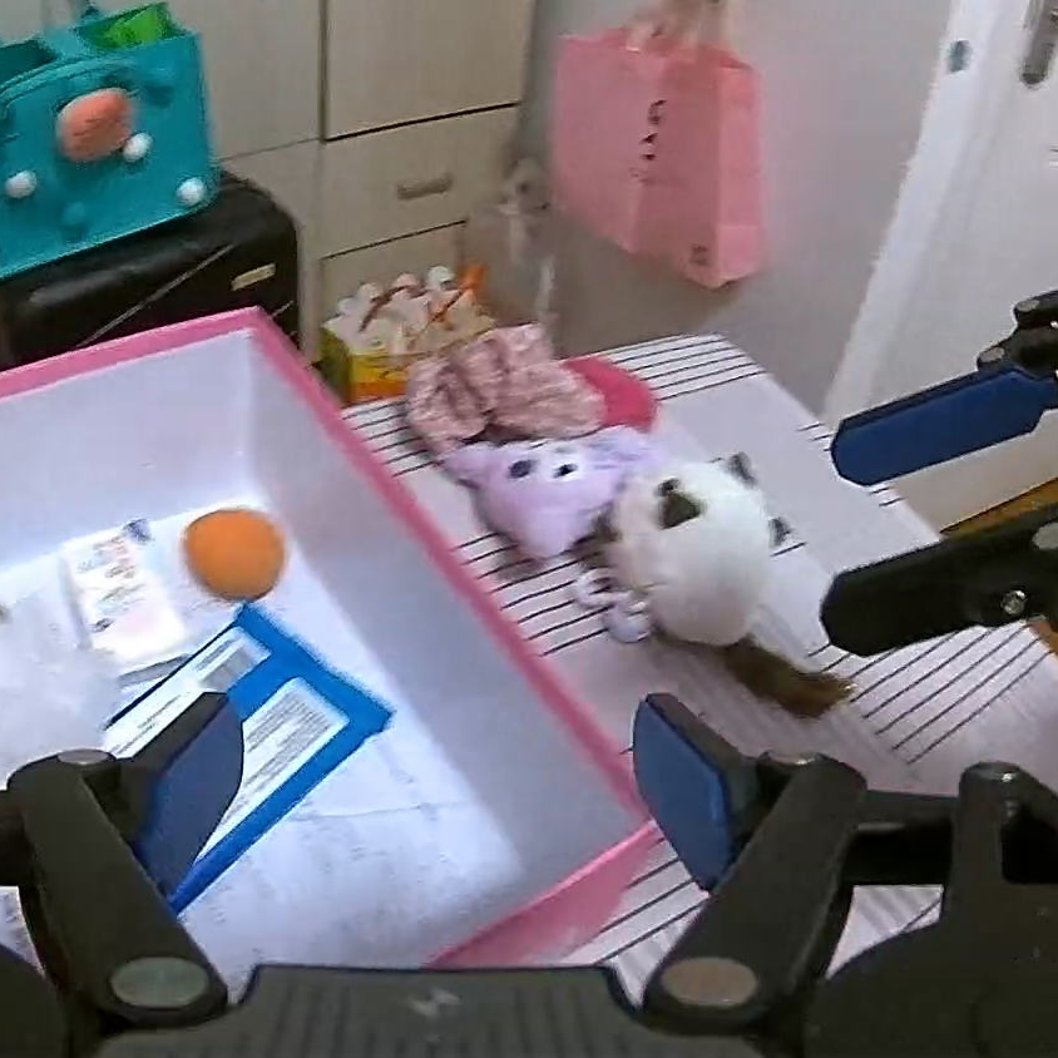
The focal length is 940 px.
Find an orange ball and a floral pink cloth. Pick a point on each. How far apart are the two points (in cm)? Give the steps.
Orange ball: pixel (233, 550), depth ≈ 40.1 cm
Floral pink cloth: pixel (507, 385), depth ≈ 45.4 cm
Difference in the image plane ≈ 14.5 cm
Depth difference = 45.4 - 40.1 = 5.3 cm
Straight-line distance = sqrt(difference in the image plane^2 + depth difference^2) = sqrt(14.5^2 + 5.3^2) = 15.4 cm
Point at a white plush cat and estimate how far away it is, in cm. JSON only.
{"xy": [701, 560], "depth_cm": 39.1}
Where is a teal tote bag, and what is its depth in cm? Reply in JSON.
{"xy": [62, 147], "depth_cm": 76.4}
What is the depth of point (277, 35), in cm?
102.8
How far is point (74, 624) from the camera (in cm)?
39.1
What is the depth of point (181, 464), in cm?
42.7
